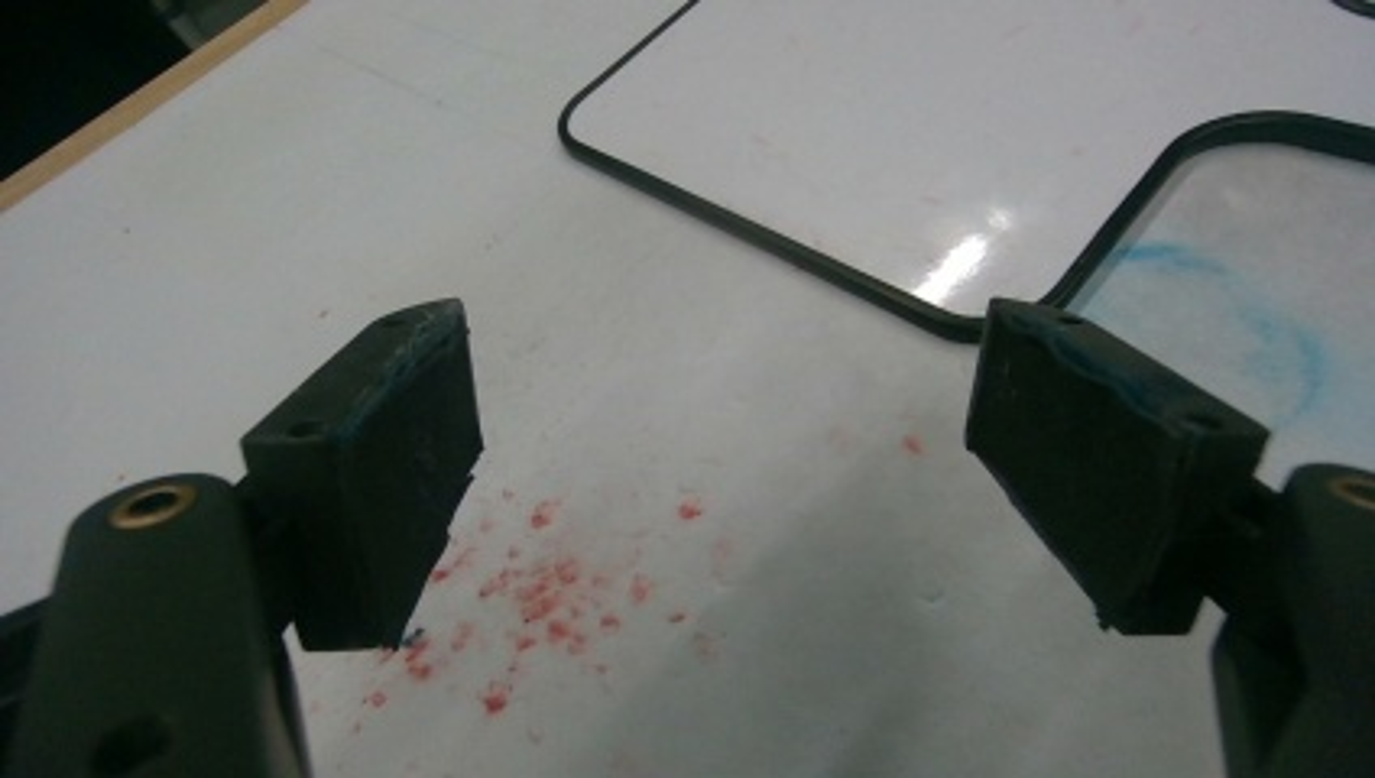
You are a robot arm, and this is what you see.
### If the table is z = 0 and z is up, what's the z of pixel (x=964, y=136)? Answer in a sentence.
Measured up from the table, pixel (x=964, y=136) is at 0.000 meters.

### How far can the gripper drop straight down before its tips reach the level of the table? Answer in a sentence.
The tool tip's height over the table is 0.041 meters.

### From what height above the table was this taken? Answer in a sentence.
The lens's height over the table is 0.127 meters.

